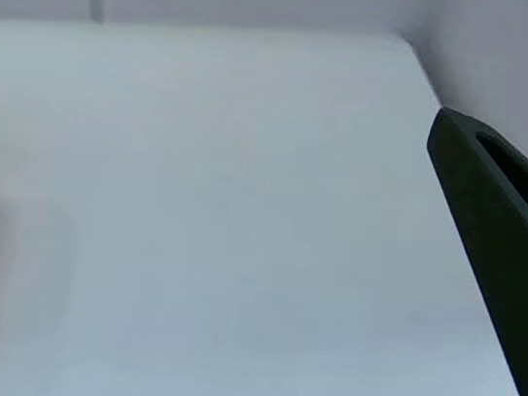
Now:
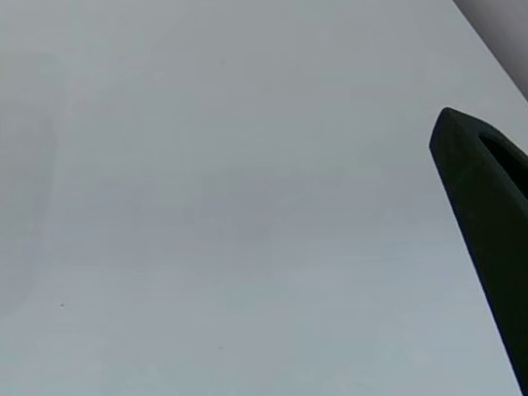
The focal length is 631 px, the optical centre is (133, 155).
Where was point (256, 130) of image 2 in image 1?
[257, 244]
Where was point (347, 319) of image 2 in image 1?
out of view
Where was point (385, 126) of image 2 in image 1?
[370, 246]
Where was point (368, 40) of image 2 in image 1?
[363, 151]
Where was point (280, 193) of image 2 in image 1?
[274, 309]
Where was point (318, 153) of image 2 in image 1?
[309, 270]
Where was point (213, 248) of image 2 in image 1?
[214, 362]
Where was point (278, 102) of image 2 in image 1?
[278, 215]
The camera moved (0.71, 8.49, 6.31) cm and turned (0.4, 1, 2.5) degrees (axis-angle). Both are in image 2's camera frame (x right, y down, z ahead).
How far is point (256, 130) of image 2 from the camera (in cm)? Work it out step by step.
In image 1: (257, 244)
Lens distortion: small
Corrected for the turn = (257, 244) rotated by (-0.4, -1, -2.5) degrees = (250, 243)
Parallax in y = 243 - 130 = 113 px
Pixels from centre = 243 - 155 = 88 px
Depth = (focal length * move down - pixels from centre * move ahead) / parallax = (631 * 8.49 - 88 * 6.31) / 113 = (5357.19 - 555.28) / 113 = 4801.91 / 113 = 42.5 cm
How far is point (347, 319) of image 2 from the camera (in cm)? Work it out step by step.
In image 1: out of view, so can't triangulate
Depth by eye ~ 31.1 cm
